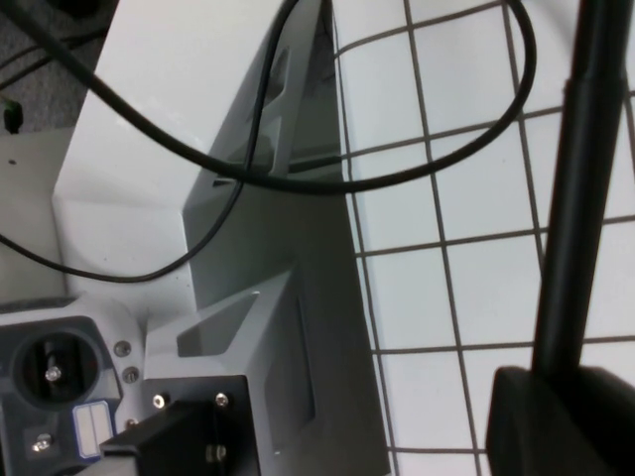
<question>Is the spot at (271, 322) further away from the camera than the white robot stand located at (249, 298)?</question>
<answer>nope</answer>
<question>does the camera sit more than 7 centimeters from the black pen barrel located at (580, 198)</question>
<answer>yep</answer>
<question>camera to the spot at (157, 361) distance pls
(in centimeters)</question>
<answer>37.4 centimeters</answer>
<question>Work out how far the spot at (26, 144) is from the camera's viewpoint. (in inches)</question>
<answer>20.6 inches</answer>
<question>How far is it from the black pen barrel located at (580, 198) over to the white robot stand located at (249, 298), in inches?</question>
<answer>15.9 inches</answer>
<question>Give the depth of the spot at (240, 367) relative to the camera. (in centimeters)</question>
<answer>33.6 centimeters</answer>
